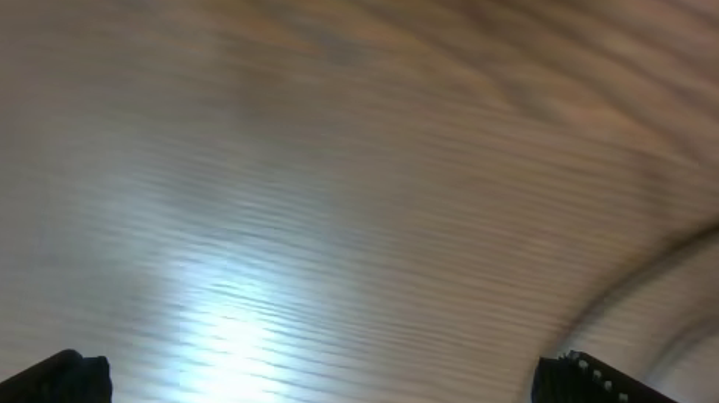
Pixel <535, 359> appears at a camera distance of 252 millimeters.
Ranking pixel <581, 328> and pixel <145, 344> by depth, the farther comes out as pixel <581, 328>.
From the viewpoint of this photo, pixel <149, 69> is 180 millimeters away.
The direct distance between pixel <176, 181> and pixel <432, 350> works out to 147 millimeters.
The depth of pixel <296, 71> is 190 millimeters.
